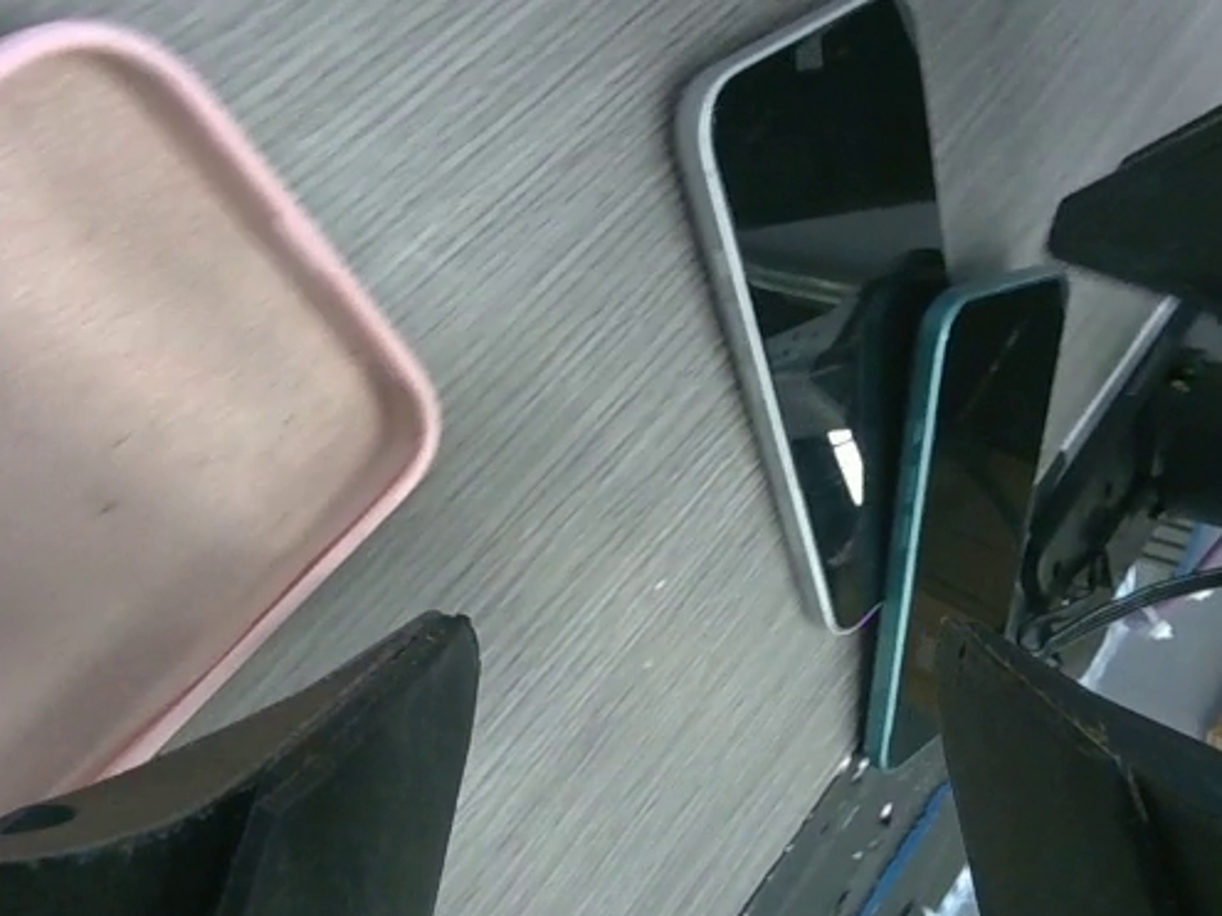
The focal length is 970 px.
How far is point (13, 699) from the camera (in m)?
0.131
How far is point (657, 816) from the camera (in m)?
0.235
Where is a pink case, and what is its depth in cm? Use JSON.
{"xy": [183, 416], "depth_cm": 13.7}
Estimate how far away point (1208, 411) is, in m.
0.352
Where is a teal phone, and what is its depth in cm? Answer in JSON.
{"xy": [988, 337], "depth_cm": 24.9}
